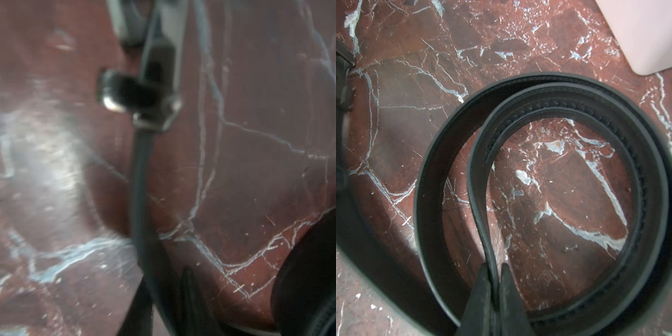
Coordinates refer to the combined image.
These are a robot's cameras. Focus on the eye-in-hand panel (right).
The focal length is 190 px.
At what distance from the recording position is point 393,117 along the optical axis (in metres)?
0.171

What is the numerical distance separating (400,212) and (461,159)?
0.063 meters

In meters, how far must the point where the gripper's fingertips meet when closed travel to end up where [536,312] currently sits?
0.045

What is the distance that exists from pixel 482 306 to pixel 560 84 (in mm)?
115

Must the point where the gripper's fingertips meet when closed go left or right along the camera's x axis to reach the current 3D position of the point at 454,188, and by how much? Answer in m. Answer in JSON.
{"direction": "left", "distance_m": 0.034}

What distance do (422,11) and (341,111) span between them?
0.431 ft

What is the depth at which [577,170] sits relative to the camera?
0.446ft

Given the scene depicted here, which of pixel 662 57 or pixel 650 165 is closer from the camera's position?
pixel 650 165

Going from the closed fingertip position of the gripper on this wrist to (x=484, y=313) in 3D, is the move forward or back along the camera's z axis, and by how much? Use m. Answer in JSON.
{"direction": "back", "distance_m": 0.031}

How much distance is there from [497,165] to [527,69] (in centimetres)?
8.1

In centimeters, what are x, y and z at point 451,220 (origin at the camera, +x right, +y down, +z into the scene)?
(-4.0, 3.7, 14.0)

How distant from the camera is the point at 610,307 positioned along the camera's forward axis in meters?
0.094

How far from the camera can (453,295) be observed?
0.110 meters

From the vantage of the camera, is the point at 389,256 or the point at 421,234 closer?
the point at 421,234

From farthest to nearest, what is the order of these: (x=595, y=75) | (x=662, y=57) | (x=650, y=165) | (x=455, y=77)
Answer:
(x=455, y=77)
(x=595, y=75)
(x=662, y=57)
(x=650, y=165)

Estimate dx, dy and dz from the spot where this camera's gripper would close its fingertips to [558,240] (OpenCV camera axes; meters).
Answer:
(0.041, -0.005, 0.031)

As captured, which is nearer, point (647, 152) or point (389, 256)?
point (647, 152)

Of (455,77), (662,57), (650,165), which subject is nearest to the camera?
(650,165)

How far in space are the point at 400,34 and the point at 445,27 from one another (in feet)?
0.177

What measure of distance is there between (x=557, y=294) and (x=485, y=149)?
0.318 feet

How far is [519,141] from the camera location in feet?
0.483

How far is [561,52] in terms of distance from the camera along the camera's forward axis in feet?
0.528

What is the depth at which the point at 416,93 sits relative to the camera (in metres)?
0.174

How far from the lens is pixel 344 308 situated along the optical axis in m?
0.136

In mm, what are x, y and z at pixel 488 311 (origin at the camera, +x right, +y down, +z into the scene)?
(-6, 47, 67)

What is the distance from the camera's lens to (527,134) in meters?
0.148

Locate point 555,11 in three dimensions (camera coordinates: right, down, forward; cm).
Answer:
(4.6, -13.1, 17.2)
